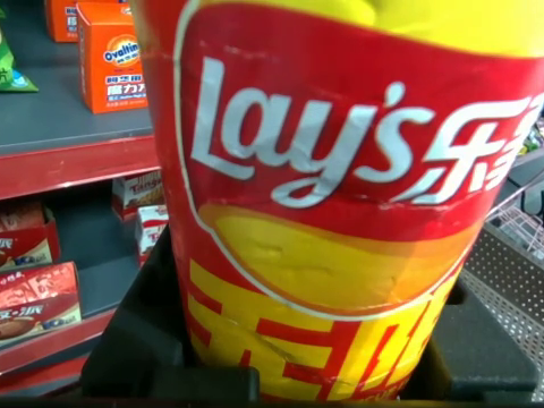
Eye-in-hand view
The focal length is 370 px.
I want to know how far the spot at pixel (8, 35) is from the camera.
42.2 cm

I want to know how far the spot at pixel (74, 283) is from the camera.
55.9 cm

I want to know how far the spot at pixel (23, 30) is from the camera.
43.5 cm

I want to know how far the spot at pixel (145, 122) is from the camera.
40.1 cm

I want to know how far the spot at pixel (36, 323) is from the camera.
56.9 cm

